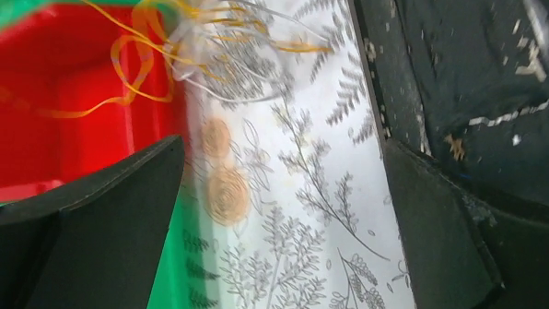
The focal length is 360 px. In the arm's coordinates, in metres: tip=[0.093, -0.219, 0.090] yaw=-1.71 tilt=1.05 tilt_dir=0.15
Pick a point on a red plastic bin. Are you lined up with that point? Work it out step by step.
Red plastic bin: pixel (56, 66)
Going straight down, the gripper lands at: (341, 145)
Gap right in the image: about -0.248 m
Gap up in the image: about 0.065 m
Image right, in the arm's axes = (cos(yaw), sin(yaw)) = (cos(-1.71), sin(-1.71)) = (-0.139, -0.990)
Image up, in the arm's axes = (-sin(yaw), cos(yaw)) = (0.990, -0.139)
Move = gap right * image right + gap up * image up = -0.248 * (-0.139, -0.990) + 0.065 * (0.990, -0.139) = (0.099, 0.236) m
Goal = tip + move = (0.093, -0.219) + (0.099, 0.236) = (0.192, 0.017) m
Length of the move = sqrt(0.099^2 + 0.236^2) = 0.256 m
Lined up (within 0.02 m)? 0.256 >= 0.02, so no
